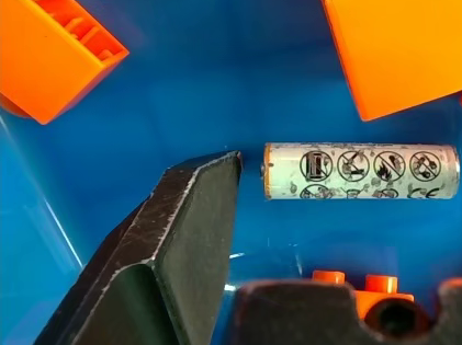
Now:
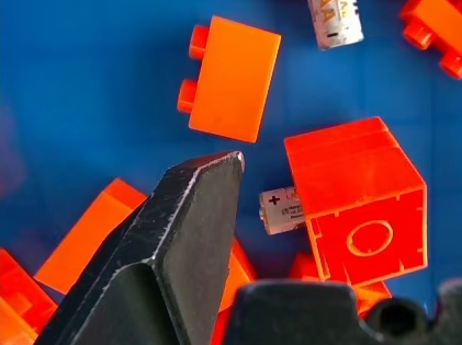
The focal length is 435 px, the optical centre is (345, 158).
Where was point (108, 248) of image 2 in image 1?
on the gripper
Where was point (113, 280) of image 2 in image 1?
on the gripper
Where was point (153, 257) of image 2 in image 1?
on the gripper
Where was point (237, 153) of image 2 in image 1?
on the gripper
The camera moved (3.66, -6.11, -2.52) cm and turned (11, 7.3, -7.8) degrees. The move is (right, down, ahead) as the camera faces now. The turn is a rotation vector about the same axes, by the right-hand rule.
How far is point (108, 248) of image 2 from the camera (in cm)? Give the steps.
Match in image 1: it moves with the camera, so can't triangulate
Depth by eye ≈ 6.4 cm
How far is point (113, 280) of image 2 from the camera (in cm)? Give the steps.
Match in image 1: it moves with the camera, so can't triangulate
Depth by eye ≈ 5.8 cm
